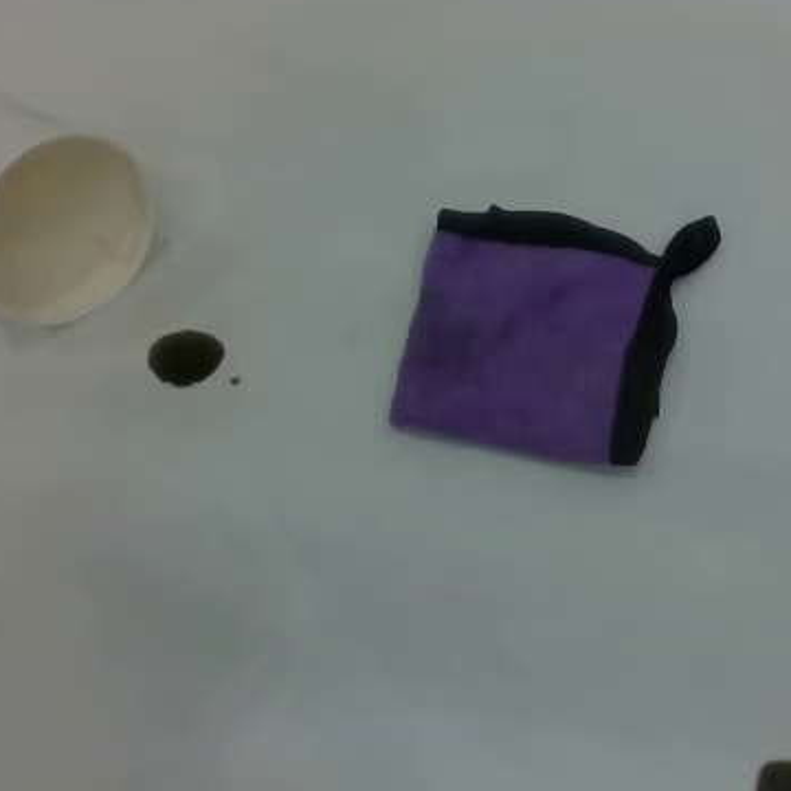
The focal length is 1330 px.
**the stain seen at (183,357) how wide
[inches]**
That'd be about 1.3 inches.

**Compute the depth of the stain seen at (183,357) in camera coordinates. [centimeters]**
Approximately 59.9 centimeters.

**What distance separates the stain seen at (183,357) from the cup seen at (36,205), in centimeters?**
9.6 centimeters or so.

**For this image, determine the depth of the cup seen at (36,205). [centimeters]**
Around 60.5 centimeters.

